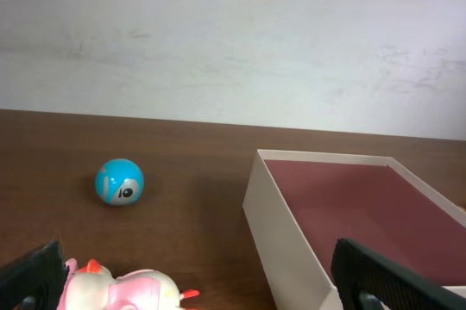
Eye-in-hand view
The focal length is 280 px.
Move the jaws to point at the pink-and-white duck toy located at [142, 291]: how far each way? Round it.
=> left: 2 inches; down: 4 inches
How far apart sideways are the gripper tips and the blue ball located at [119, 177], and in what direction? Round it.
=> left: 4 inches
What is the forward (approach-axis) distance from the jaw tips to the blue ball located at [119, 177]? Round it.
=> about 8 inches
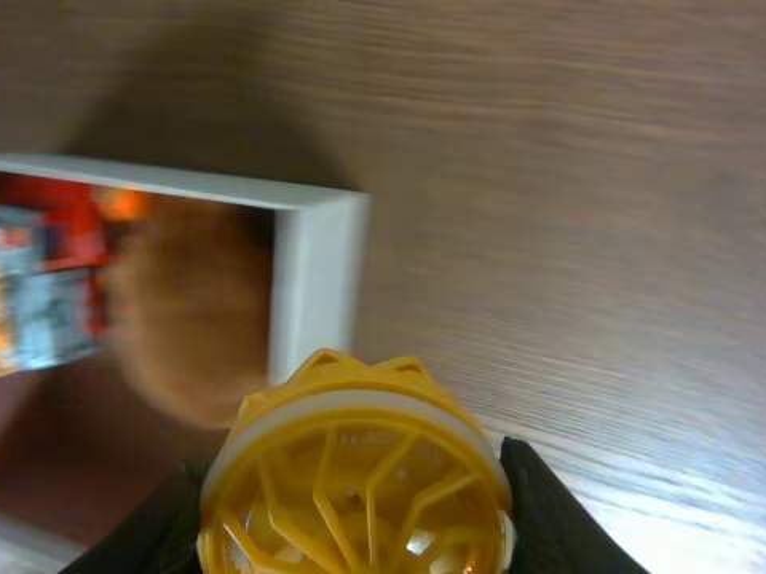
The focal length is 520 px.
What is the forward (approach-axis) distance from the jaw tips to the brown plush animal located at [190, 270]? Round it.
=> about 6 inches
